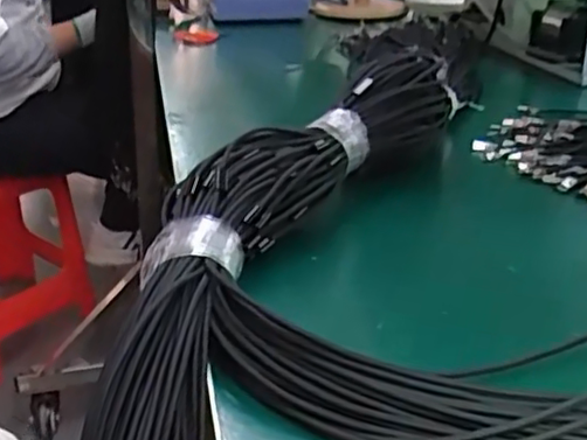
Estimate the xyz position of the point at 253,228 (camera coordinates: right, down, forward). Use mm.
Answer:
(-27, 5, 474)

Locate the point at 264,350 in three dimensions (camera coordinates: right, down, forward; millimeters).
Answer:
(-16, 68, 375)

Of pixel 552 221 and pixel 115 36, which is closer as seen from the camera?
pixel 552 221

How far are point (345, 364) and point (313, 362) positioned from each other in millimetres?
16

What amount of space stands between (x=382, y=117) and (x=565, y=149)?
208mm

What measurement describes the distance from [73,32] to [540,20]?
0.79 m

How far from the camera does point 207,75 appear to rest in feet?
4.32

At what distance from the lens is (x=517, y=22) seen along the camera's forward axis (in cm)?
115.4

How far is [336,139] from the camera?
1.890 feet

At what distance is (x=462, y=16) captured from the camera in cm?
124.3

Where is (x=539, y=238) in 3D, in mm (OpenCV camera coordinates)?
(211, 16, 648)

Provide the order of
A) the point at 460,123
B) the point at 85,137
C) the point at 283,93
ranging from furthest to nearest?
the point at 85,137 → the point at 283,93 → the point at 460,123

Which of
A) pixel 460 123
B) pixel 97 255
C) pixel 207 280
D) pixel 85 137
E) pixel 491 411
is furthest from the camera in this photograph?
pixel 97 255

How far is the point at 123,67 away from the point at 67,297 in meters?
0.67

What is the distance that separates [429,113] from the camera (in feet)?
2.14

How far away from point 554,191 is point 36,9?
3.517ft

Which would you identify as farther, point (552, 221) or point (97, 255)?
point (97, 255)

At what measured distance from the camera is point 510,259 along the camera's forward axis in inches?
26.51

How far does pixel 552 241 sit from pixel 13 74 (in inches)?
40.00

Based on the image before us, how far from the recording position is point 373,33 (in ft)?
4.17

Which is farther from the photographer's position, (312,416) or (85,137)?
(85,137)

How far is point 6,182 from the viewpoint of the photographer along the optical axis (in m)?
1.59

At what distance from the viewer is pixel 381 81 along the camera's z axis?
2.023 feet
